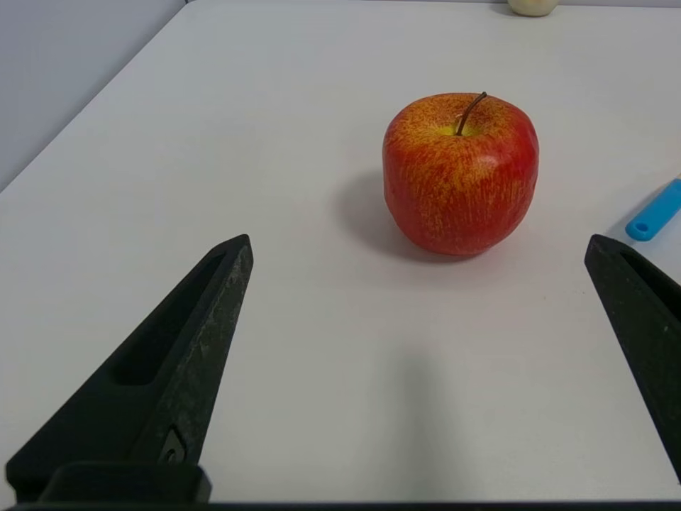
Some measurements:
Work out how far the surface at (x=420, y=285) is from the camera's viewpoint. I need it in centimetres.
22.9cm
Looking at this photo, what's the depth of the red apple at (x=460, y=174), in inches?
7.6in
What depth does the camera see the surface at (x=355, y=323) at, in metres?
0.215m
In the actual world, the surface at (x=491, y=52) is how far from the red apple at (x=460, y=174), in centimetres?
31.1cm
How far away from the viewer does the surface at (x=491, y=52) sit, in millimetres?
438mm
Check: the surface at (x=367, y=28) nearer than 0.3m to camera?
No
